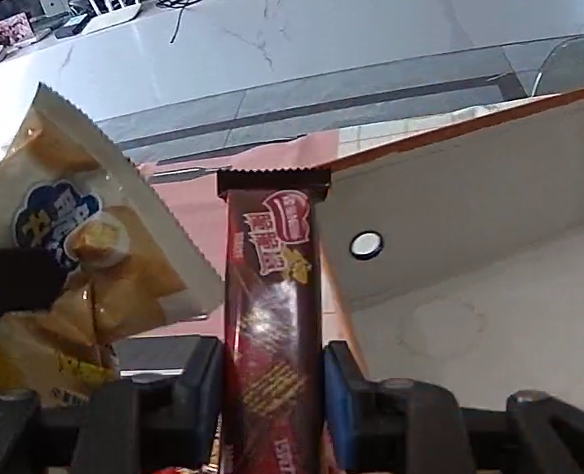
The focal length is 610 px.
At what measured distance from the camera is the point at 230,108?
1.787m

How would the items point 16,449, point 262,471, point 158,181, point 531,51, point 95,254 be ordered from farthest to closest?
point 531,51 → point 158,181 → point 95,254 → point 262,471 → point 16,449

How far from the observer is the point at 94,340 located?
7.00 inches

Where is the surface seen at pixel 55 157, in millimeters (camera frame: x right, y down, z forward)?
(-71, -24, 175)

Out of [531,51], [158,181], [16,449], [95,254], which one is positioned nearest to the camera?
[16,449]

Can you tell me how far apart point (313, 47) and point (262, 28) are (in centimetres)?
16.3

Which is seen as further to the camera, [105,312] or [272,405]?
[105,312]

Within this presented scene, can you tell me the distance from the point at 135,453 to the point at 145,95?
1.943 metres

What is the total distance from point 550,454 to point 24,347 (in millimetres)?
144

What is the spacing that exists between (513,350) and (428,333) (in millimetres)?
59

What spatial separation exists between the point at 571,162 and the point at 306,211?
31.3cm

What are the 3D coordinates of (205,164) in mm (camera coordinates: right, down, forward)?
(-93, -78, 658)

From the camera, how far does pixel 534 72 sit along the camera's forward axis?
1514 mm

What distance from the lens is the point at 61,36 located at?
6.143ft

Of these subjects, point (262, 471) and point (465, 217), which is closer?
point (262, 471)

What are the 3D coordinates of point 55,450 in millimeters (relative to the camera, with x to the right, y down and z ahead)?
(-35, 33, 84)

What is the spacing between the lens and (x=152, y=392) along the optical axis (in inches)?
3.72

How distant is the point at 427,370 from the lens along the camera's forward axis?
37.1 centimetres

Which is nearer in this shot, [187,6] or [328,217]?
[328,217]

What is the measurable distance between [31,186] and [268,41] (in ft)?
5.551

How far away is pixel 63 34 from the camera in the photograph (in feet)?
6.124

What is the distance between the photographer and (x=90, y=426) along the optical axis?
7.9cm

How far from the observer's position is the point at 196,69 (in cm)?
183.4
